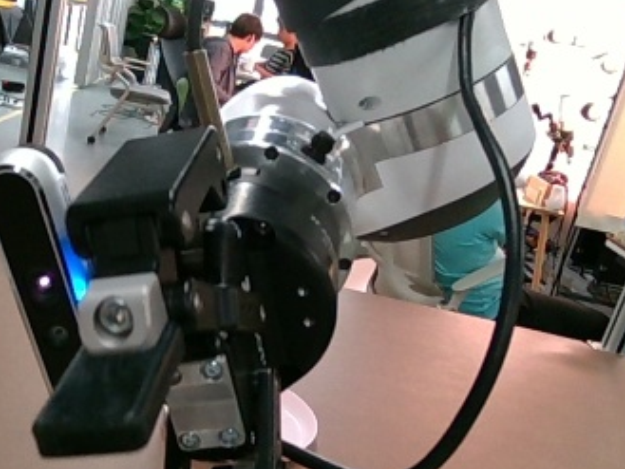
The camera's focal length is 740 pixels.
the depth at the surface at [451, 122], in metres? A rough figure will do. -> 0.33 metres
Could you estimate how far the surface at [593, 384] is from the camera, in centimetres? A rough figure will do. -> 133 centimetres
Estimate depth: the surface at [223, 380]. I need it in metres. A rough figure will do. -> 0.22 metres
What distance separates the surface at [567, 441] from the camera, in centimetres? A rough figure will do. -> 108 centimetres
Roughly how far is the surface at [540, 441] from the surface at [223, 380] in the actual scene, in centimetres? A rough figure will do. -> 94 centimetres
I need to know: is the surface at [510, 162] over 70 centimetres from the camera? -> No
